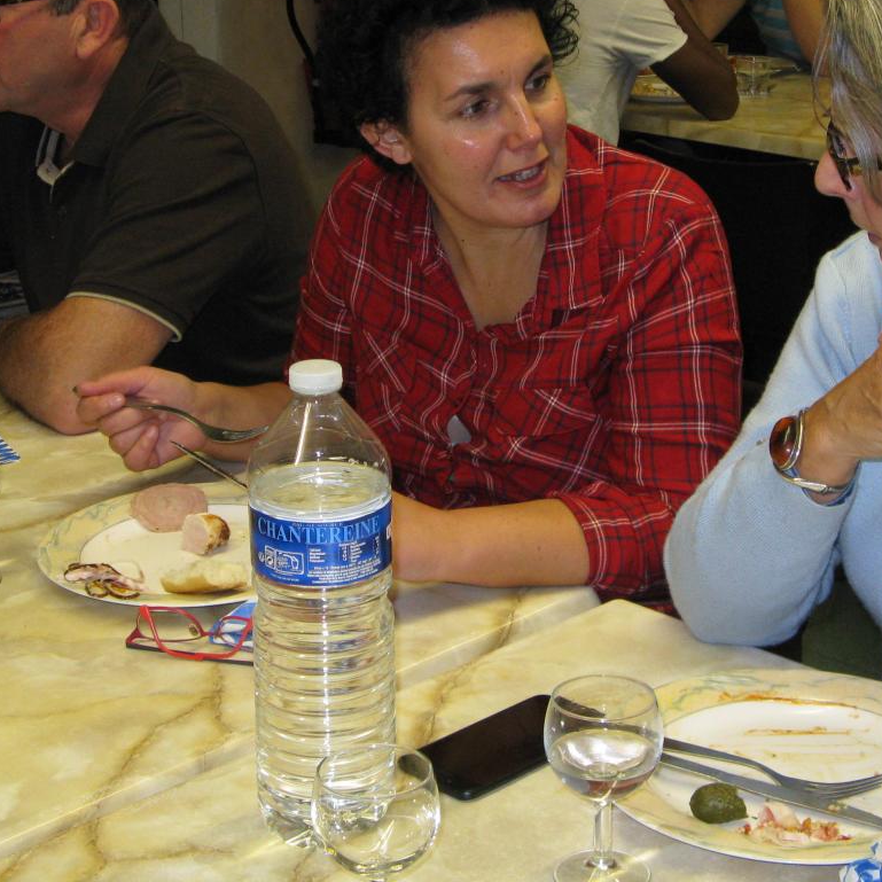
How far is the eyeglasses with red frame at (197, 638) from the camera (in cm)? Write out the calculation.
Edge pixels: (126, 635), (253, 635)
Physical size across the view ≈ 12.3 cm
Size in pixels = 253 - 126 = 127 px
Focal length ≈ 1540 px
Distance = focal length * physical size / size in pixels = 1540 * 12.3 / 127 = 149.1 cm
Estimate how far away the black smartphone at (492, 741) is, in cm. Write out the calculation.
Edge pixels: (423, 754), (549, 695)
Physical size across the view ≈ 11.4 cm
Size in pixels = sqrt((549 - 423)^2 + (754 - 695)^2) = 139 px
Distance = focal length * physical size / size in pixels = 1540 * 11.4 / 139 = 126.3 cm
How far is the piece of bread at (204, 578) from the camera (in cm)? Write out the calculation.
Edge pixels: (160, 579), (249, 573)
Physical size across the view ≈ 9.1 cm
Size in pixels = sqrt((249 - 160)^2 + (579 - 573)^2) = 89 px
Distance = focal length * physical size / size in pixels = 1540 * 9.1 / 89 = 157.5 cm
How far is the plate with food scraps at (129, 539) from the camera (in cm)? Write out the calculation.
Edge pixels: (36, 555), (249, 542)
Physical size across the view ≈ 23.0 cm
Size in pixels = sqrt((249 - 36)^2 + (555 - 542)^2) = 213 px
Distance = focal length * physical size / size in pixels = 1540 * 23.0 / 213 = 166.3 cm
